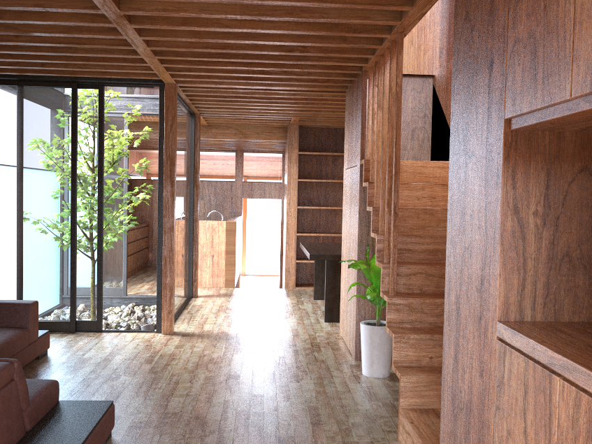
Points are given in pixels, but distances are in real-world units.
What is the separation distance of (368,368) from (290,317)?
2.22 metres

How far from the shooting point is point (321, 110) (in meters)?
7.32

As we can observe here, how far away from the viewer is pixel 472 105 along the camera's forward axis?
7.38ft

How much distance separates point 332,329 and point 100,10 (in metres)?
3.75

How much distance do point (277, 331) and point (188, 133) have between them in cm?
271

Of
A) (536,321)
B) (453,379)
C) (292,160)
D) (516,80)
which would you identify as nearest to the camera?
(516,80)

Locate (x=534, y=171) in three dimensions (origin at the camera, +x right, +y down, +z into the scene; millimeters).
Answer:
(757, -160, 1964)

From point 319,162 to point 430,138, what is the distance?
3.28 meters

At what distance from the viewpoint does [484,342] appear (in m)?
2.09

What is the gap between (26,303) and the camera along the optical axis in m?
4.55

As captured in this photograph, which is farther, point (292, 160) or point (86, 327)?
point (292, 160)

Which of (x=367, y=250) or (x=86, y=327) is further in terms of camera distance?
(x=86, y=327)

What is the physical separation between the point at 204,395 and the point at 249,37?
7.65 ft

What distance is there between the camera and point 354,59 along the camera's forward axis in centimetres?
461

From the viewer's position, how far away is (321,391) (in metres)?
4.14

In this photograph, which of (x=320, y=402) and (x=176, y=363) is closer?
(x=320, y=402)

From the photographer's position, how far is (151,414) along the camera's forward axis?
11.9 ft

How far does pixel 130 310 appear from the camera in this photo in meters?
7.27

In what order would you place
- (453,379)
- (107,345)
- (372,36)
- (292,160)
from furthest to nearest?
(292,160) > (107,345) > (372,36) > (453,379)

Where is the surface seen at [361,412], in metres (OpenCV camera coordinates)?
(0.40, 1.15, 3.75)

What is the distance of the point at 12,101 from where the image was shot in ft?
18.3

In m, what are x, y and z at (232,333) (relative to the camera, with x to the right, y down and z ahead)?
(-0.60, 1.05, 5.80)

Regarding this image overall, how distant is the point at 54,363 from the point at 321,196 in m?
5.11
